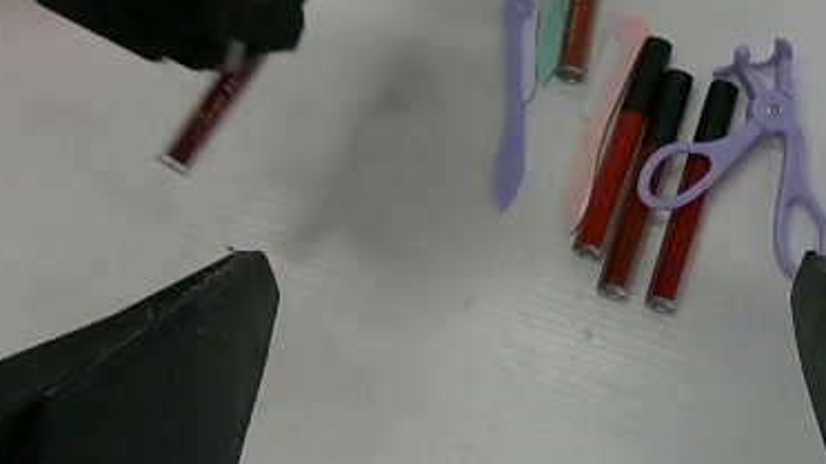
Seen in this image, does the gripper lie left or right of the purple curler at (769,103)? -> left
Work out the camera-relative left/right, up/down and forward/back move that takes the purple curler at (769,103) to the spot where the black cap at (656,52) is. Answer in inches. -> left by 1.8 / up by 0.9 / forward by 0.7
